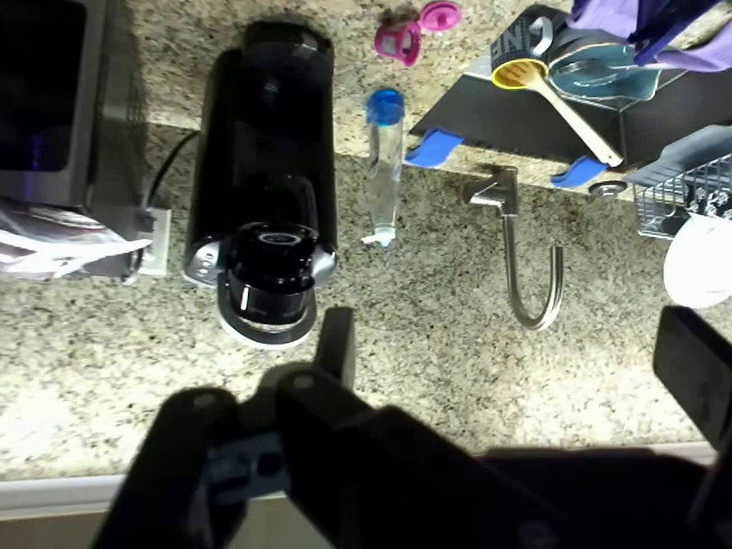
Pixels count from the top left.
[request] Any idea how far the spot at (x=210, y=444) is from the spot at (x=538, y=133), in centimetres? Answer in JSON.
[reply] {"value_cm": 110.2}
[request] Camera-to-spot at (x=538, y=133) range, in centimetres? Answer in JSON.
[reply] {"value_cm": 108.9}
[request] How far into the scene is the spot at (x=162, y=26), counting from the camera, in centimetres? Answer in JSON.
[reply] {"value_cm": 73.6}
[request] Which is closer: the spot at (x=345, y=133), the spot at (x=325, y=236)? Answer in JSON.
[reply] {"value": "spot at (x=325, y=236)"}
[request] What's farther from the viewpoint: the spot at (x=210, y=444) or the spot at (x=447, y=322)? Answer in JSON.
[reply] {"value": "spot at (x=447, y=322)"}
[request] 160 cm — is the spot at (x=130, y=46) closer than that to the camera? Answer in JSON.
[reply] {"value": true}
